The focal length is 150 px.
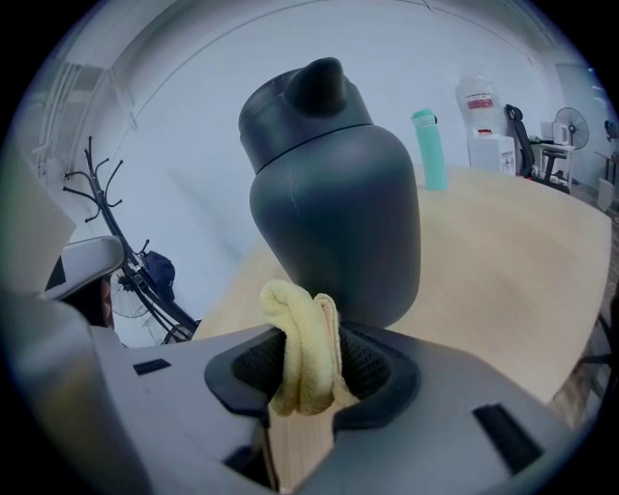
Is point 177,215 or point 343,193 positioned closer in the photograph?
point 343,193

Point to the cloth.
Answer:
(302,353)

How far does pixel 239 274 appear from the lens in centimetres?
44.7

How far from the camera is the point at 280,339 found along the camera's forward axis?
3.29 inches

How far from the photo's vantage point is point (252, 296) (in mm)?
303

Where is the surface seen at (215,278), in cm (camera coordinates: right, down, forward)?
(-95.2, 28.5, 126.5)

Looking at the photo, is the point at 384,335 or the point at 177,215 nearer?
the point at 384,335

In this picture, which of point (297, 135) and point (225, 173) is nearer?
point (297, 135)

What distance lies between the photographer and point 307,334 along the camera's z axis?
7.9 cm

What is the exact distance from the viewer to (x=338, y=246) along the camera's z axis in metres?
0.076

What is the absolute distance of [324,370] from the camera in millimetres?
73

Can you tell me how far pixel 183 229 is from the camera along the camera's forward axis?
1001 millimetres

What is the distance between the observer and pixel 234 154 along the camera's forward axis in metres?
0.773

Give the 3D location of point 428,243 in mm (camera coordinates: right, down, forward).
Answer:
(189, -11, 206)

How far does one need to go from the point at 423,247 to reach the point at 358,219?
206mm

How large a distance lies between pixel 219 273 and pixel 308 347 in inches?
57.30

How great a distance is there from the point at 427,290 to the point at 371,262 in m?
0.127

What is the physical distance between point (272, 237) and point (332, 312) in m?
0.062
